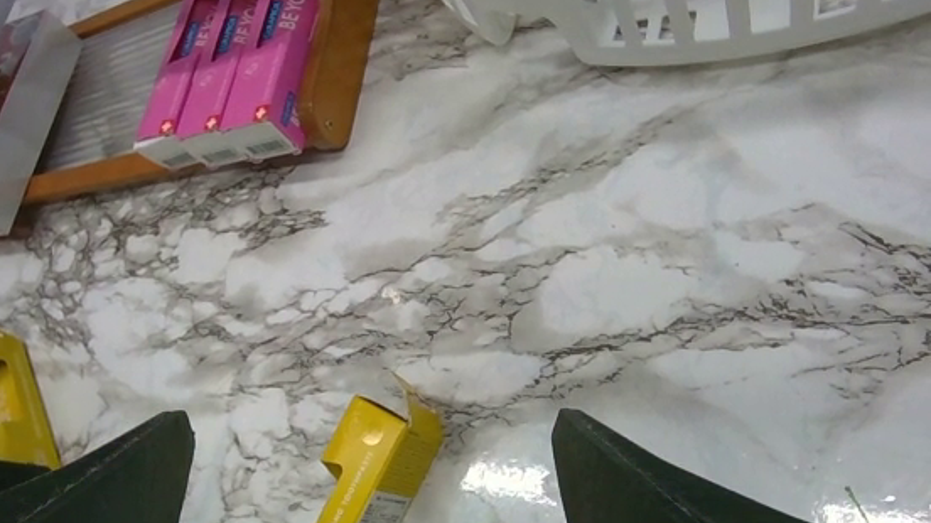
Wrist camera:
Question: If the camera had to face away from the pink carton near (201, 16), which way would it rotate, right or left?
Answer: Right

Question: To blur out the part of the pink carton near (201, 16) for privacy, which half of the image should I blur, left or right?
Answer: Left

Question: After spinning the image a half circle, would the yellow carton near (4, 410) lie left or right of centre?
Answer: Right

